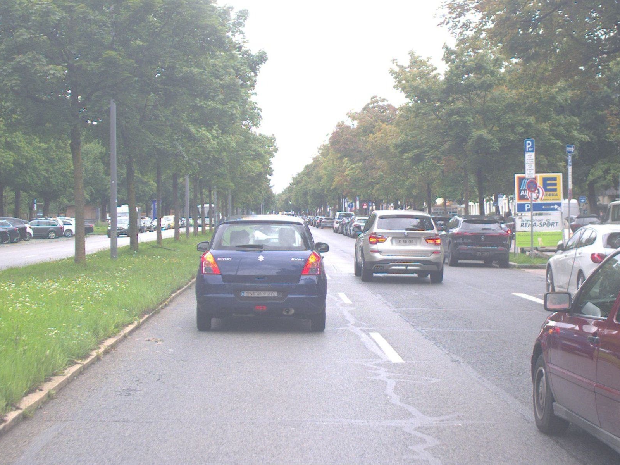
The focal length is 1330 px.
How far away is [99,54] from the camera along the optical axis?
26.8 m

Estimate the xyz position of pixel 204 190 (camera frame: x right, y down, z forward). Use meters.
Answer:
(-5.51, -2.22, 69.62)

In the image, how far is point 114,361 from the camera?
13.4 metres

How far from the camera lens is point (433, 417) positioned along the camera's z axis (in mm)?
10039

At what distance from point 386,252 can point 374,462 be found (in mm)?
20928

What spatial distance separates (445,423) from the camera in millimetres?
9632

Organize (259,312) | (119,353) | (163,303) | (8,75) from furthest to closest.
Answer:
(8,75) → (163,303) → (259,312) → (119,353)

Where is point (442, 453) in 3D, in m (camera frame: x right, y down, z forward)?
(0.83, 1.38, 8.34)

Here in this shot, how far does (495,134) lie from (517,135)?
3.26 feet

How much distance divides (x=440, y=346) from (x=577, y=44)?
728 inches

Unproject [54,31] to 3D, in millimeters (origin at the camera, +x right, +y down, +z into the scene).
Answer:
(-5030, -3937, 26104)

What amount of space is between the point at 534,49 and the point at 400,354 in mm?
13205

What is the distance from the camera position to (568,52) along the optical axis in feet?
104

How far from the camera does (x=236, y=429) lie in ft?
30.8

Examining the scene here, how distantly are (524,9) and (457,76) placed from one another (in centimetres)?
2322

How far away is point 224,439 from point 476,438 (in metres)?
1.74

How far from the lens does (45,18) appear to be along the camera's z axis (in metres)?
26.2

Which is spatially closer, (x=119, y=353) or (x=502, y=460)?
(x=502, y=460)

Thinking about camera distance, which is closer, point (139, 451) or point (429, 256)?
point (139, 451)

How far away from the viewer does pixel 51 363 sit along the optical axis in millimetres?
11059

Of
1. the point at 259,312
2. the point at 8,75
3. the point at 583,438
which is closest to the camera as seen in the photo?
the point at 583,438

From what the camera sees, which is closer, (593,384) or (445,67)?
(593,384)

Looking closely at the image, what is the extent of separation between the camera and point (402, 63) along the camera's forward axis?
5274 cm
